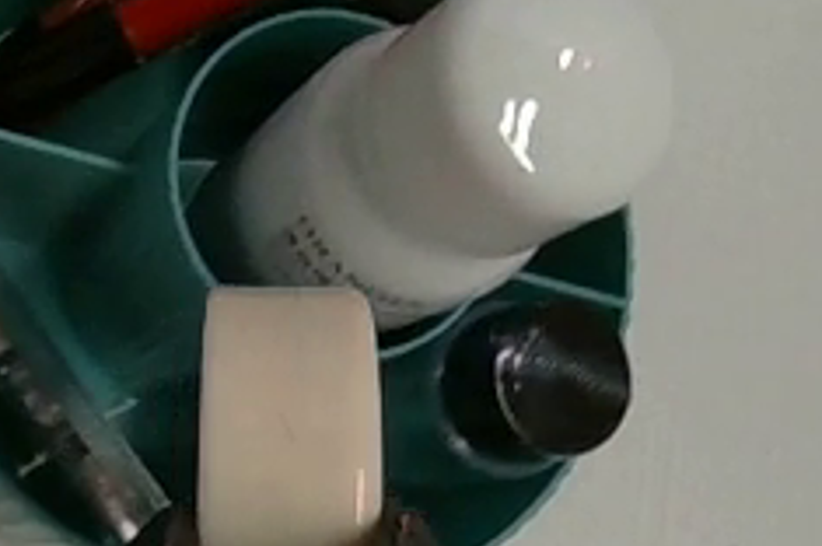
From where this photo was taken, how far away is the black cap @ (x=536, y=386)?
A) 122 millimeters
B) 85 millimeters
C) 247 millimeters
D) 173 millimeters
=> C
How much jaw opening does the black cap @ (x=536, y=386) require?
A) 23 millimeters
B) 34 millimeters
=> B
Which has the larger depth value, the white bottle or the teal holder @ (x=78, y=211)?
A) the white bottle
B) the teal holder
=> B
